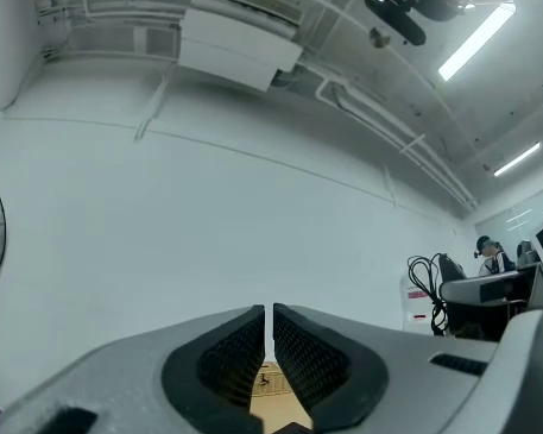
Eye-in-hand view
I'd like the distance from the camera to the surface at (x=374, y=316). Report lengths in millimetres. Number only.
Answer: 1211
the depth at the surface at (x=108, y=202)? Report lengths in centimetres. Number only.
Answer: 77.7
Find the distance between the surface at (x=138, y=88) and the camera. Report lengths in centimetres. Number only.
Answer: 113.3
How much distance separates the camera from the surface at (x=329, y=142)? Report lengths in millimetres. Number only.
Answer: 1892
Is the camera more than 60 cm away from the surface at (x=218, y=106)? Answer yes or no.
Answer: yes
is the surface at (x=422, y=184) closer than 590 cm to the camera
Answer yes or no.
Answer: yes
